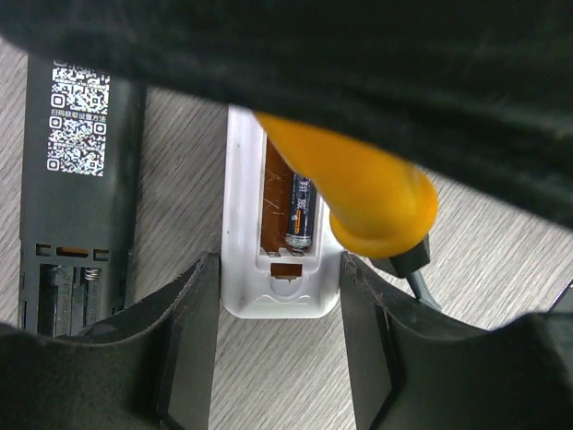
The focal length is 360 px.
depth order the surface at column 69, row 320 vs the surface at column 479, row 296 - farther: the surface at column 479, row 296
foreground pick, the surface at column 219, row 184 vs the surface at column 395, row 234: the surface at column 395, row 234
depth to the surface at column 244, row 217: 5.3 inches
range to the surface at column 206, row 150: 5.8 inches
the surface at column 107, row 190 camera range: 5.2 inches
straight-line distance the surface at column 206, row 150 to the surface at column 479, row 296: 5.7 inches
